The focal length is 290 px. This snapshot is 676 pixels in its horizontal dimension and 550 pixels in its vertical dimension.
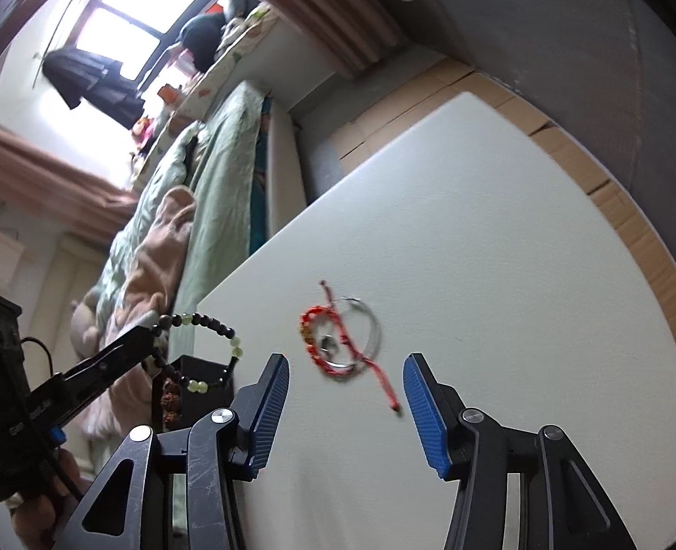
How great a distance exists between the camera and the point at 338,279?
8.88 inches

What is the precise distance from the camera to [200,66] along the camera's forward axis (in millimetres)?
1287

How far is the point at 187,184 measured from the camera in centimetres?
78.3

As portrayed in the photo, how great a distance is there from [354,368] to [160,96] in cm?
197.3

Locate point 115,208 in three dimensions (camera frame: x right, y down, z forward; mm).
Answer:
(-1602, -499, 1572)

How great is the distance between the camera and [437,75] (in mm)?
939

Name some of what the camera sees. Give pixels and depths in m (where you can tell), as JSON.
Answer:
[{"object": "red cord bracelet", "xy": [309, 335]}, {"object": "wire bangle", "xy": [369, 325]}, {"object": "bead bracelet", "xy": [209, 325]}, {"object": "table", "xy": [501, 247], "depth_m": 0.146}]

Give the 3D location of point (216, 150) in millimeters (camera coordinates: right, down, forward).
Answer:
(-370, -382, 764)

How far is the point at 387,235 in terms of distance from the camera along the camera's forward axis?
8.20 inches

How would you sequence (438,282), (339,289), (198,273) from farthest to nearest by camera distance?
1. (198,273)
2. (339,289)
3. (438,282)

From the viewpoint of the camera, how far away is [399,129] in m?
0.96

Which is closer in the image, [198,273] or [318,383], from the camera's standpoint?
[318,383]

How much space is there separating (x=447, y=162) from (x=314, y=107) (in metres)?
1.64

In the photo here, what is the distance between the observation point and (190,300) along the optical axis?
0.43 meters

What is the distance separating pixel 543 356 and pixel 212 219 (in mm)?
593

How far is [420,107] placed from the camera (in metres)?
0.93

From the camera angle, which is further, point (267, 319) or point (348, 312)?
point (267, 319)

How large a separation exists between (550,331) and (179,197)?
0.77 metres
